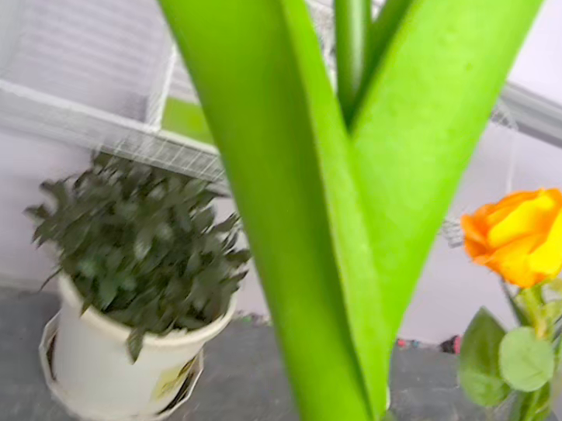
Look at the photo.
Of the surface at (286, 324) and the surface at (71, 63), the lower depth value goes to the surface at (286, 324).
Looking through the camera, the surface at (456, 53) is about 2.5 in away.
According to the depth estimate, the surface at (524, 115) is 24.2 in from the camera.
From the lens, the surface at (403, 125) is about 2.6 in away.
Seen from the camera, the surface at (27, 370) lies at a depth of 21.2 in.
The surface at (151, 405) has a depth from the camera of 20.5 in.
